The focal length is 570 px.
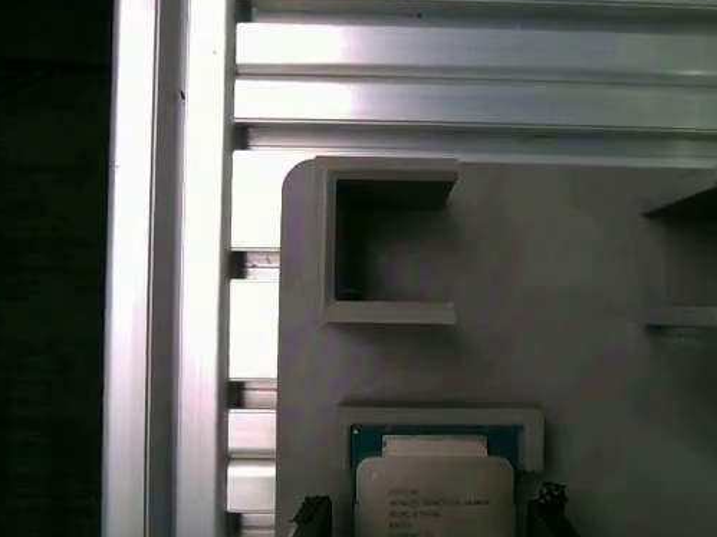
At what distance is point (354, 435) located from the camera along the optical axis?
0.15 metres

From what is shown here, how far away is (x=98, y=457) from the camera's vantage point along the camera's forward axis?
1.02 meters

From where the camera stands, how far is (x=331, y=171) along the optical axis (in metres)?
0.13

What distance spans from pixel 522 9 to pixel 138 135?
12.6cm

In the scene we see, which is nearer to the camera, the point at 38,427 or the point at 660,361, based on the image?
the point at 660,361

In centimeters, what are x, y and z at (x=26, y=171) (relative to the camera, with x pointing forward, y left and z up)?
(106.3, 59.6, 17.4)

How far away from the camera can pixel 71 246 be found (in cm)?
105.1

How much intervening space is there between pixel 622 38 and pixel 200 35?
13.3cm

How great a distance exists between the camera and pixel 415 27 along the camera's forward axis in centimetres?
18.2

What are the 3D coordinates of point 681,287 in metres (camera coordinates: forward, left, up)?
(0.164, -0.097, -0.006)

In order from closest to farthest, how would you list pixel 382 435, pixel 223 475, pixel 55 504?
pixel 382 435
pixel 223 475
pixel 55 504

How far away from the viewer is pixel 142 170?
179 millimetres

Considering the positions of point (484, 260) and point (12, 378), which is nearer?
point (484, 260)

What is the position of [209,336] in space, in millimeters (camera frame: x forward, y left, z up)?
(177, 46, -21)

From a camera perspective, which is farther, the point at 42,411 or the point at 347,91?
the point at 42,411

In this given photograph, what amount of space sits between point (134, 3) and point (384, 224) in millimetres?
104

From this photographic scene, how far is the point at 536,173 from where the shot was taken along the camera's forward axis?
0.555 feet

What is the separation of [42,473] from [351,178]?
112.0 centimetres

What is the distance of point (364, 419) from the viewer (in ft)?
0.51

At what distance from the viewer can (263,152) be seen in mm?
181

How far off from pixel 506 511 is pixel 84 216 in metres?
1.06

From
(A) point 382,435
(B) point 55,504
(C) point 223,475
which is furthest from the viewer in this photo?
(B) point 55,504

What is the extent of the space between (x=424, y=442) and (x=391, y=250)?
56 millimetres
